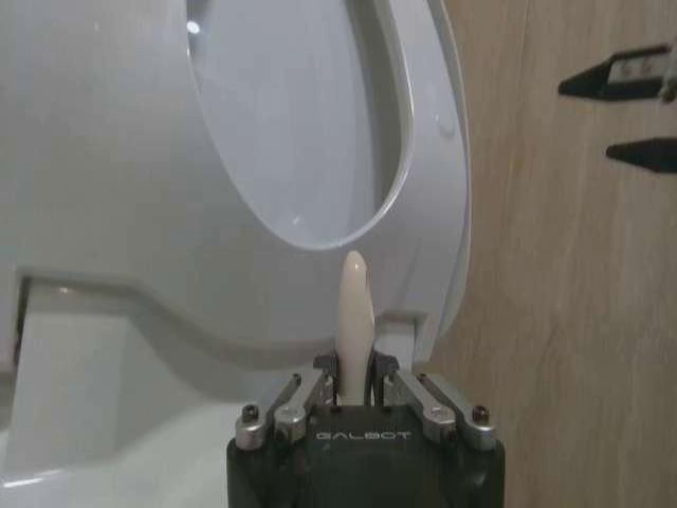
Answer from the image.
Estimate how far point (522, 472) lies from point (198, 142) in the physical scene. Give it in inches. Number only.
25.7
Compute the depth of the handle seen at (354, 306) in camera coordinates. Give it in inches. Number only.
7.4
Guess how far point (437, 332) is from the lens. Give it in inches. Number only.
15.3
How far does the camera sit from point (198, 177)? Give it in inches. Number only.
8.4
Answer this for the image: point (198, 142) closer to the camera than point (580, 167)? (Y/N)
Y
